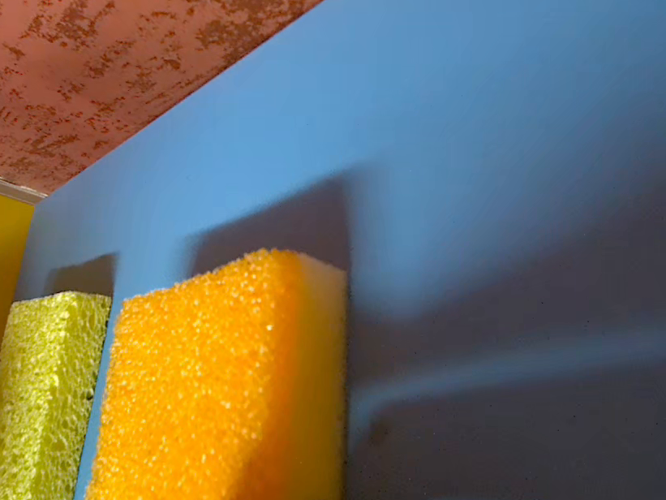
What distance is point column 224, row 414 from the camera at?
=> 10.4 cm.
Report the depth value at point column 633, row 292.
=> 8.4 cm.
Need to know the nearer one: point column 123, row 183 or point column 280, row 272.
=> Point column 280, row 272.
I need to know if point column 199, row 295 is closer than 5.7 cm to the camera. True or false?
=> False.
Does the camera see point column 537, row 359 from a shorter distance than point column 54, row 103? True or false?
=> True.
